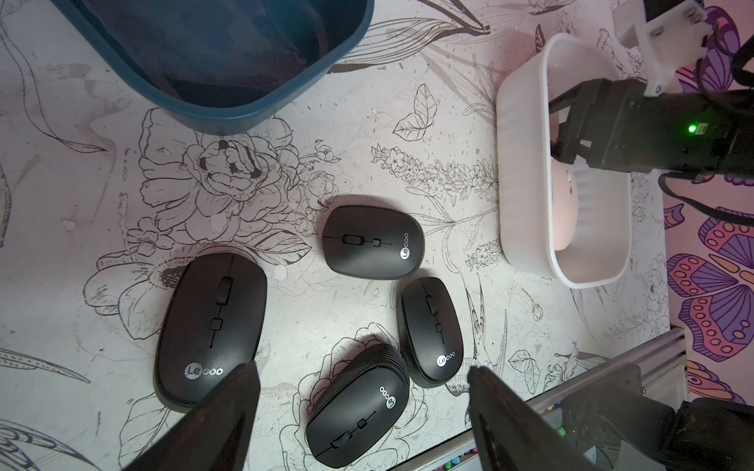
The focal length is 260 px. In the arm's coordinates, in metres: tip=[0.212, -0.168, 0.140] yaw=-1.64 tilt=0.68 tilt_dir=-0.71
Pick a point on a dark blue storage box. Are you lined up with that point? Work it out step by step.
Dark blue storage box: at (218, 59)
Where the gripper would land if lowered straight down: (293, 307)
Offset right in the picture: about -0.057 m
Offset up in the picture: about 0.175 m
Picture right, in the arm's axes = (cos(yaw), sin(yaw)) = (cos(-1.64), sin(-1.64)) = (-0.069, -0.998)
Picture up, in the arm's axes = (-sin(yaw), cos(yaw)) = (0.998, -0.069)
Move = offset right * picture right + offset up * picture up = -0.057 * (-0.069, -0.998) + 0.175 * (0.998, -0.069) = (0.179, 0.045) m
New position = tip + move = (0.212, -0.168) + (0.179, 0.045) = (0.391, -0.123) m
Distance to move = sqrt(0.179^2 + 0.045^2) = 0.185 m
Lined up (within 0.02 m)? 0.185 >= 0.02, so no
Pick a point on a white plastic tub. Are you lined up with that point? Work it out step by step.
White plastic tub: at (590, 263)
Where the gripper would land if lowered straight down: (293, 307)
Offset right in the picture: about 0.349 m
Offset up in the picture: about 0.025 m
Picture right, in the arm's axes = (cos(yaw), sin(yaw)) = (cos(-1.64), sin(-1.64)) = (-0.069, -0.998)
Picture up, in the arm's axes = (-sin(yaw), cos(yaw)) = (0.998, -0.069)
Move = offset right * picture right + offset up * picture up = 0.349 * (-0.069, -0.998) + 0.025 * (0.998, -0.069) = (0.001, -0.350) m
New position = tip + move = (0.212, -0.168) + (0.001, -0.350) = (0.213, -0.518) m
Distance to move = sqrt(0.001^2 + (-0.350)^2) = 0.350 m
Lined up (within 0.02 m)? 0.350 >= 0.02, so no
